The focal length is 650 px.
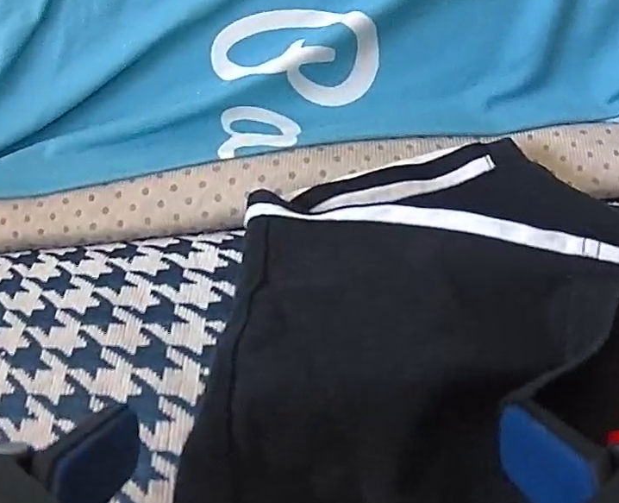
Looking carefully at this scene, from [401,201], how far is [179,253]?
95 mm

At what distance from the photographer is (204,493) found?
0.551 ft

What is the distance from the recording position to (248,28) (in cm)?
28.0

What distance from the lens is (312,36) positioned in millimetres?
275

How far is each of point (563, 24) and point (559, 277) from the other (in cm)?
14.1

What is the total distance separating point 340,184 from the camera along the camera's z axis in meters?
0.261

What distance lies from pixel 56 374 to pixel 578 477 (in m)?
0.180

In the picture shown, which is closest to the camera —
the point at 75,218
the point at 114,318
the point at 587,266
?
the point at 587,266

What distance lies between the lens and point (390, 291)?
0.210 metres

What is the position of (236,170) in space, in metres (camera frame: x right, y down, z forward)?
(-0.032, -0.035, 0.278)

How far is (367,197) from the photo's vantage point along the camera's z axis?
10.05 inches

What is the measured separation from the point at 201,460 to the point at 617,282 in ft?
0.484

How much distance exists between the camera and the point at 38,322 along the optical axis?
239 millimetres

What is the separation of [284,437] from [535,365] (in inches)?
3.15

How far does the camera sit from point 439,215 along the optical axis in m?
0.229

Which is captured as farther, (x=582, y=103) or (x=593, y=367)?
(x=582, y=103)

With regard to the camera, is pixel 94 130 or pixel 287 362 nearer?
pixel 287 362

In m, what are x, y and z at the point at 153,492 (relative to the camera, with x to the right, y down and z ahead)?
(-0.047, 0.072, 0.179)

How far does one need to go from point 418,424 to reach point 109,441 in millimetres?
88

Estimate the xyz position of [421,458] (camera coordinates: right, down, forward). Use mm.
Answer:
(31, 57, 168)

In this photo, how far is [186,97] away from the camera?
28.8cm

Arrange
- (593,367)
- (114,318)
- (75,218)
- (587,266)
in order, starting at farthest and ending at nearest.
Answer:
1. (75,218)
2. (114,318)
3. (587,266)
4. (593,367)

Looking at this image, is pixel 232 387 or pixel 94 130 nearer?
pixel 232 387
